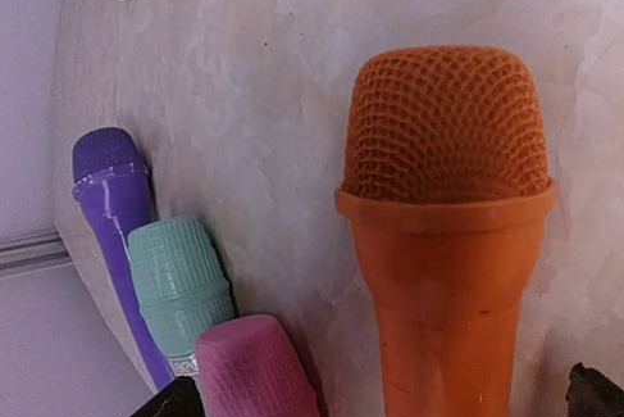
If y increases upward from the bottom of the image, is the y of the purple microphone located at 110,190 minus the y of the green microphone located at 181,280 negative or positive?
positive

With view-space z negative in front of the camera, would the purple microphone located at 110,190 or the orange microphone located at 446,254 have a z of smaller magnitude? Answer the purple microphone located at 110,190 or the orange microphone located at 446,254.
the orange microphone

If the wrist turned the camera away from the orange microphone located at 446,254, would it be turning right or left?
left

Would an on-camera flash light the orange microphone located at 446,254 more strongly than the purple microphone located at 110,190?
yes

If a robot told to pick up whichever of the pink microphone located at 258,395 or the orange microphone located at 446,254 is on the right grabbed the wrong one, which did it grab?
the pink microphone

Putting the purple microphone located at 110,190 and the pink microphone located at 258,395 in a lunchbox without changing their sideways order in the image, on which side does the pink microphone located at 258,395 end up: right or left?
right

